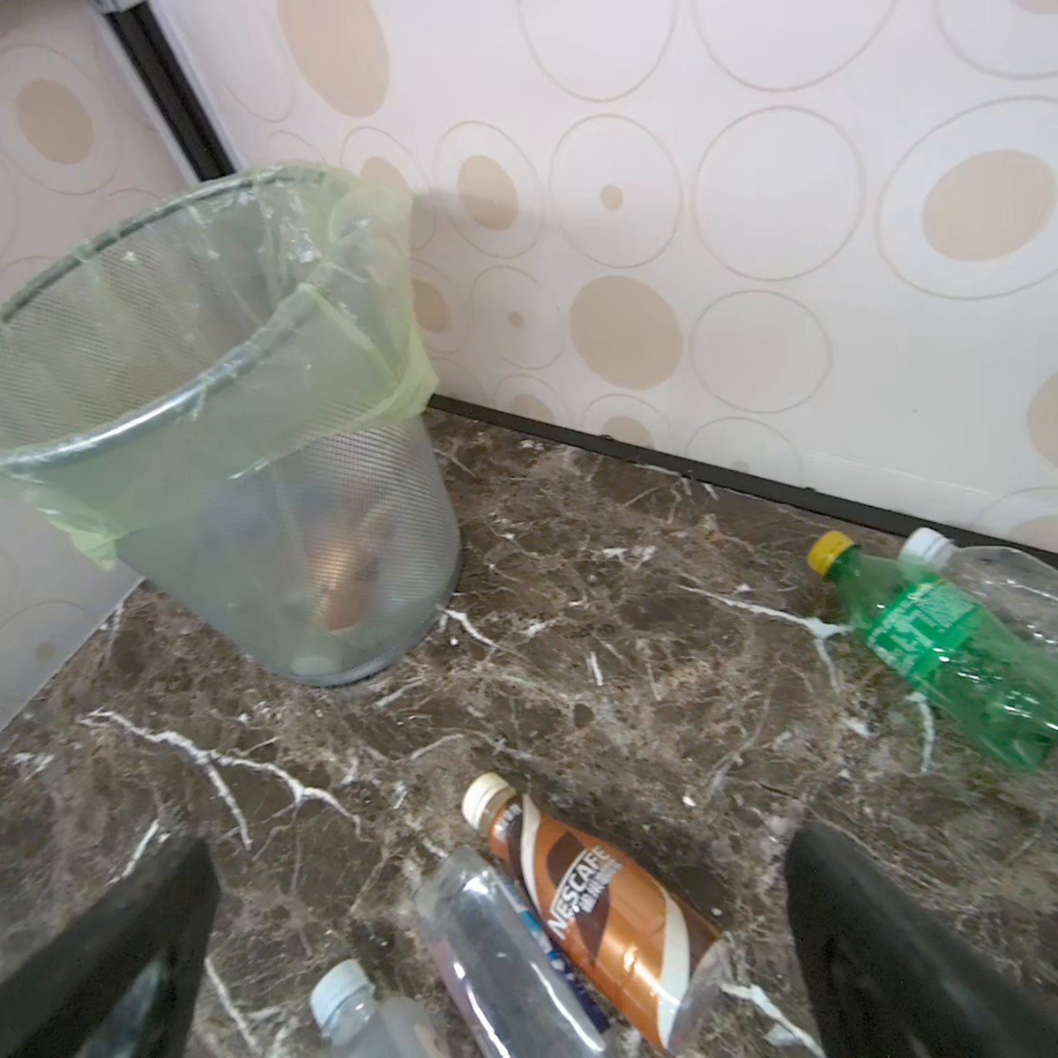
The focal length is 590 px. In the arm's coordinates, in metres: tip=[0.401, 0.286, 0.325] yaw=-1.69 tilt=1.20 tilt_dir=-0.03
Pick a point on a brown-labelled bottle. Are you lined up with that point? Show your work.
Brown-labelled bottle: pixel (638, 942)
Where the gripper would land, going straight down: (625, 1007)
Offset right in the image ≈ 0.010 m
Offset up in the image ≈ 0.022 m
Image right, in the arm's axes = (cos(yaw), sin(yaw)) = (cos(-1.69), sin(-1.69)) = (-0.119, -0.993)
Image up, in the arm's axes = (-sin(yaw), cos(yaw)) = (0.993, -0.119)
Move = offset right * image right + offset up * image up = 0.010 * (-0.119, -0.993) + 0.022 * (0.993, -0.119) = (0.021, -0.013) m
New position = tip + move = (0.401, 0.286) + (0.021, -0.013) = (0.422, 0.273) m
Length of the move = sqrt(0.021^2 + (-0.013)^2) = 0.025 m
Lined up (within 0.02 m)? 0.025 >= 0.02, so no
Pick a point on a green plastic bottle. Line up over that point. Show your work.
Green plastic bottle: pixel (1021, 703)
Where the gripper would land, going straight down: (625, 1007)
Offset right in the image ≈ 0.229 m
Offset up in the image ≈ 0.114 m
Image right, in the arm's axes = (cos(yaw), sin(yaw)) = (cos(-1.69), sin(-1.69)) = (-0.119, -0.993)
Image up, in the arm's axes = (-sin(yaw), cos(yaw)) = (0.993, -0.119)
Move = offset right * image right + offset up * image up = 0.229 * (-0.119, -0.993) + 0.114 * (0.993, -0.119) = (0.086, -0.241) m
New position = tip + move = (0.401, 0.286) + (0.086, -0.241) = (0.487, 0.045) m
Length of the move = sqrt(0.086^2 + (-0.241)^2) = 0.256 m
Lined up before moving (within 0.02 m)? 0.256 >= 0.02, so no
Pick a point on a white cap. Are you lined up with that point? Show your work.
White cap: pixel (345, 979)
Where the gripper would land, going straight down: (625, 1007)
Offset right in the image ≈ -0.152 m
Offset up in the image ≈ 0.017 m
Image right, in the arm's axes = (cos(yaw), sin(yaw)) = (cos(-1.69), sin(-1.69)) = (-0.119, -0.993)
Image up, in the arm's axes = (-sin(yaw), cos(yaw)) = (0.993, -0.119)
Move = offset right * image right + offset up * image up = -0.152 * (-0.119, -0.993) + 0.017 * (0.993, -0.119) = (0.035, 0.149) m
New position = tip + move = (0.401, 0.286) + (0.035, 0.149) = (0.436, 0.435) m
Length of the move = sqrt(0.035^2 + 0.149^2) = 0.153 m
Lined up (within 0.02 m)? 0.153 >= 0.02, so no
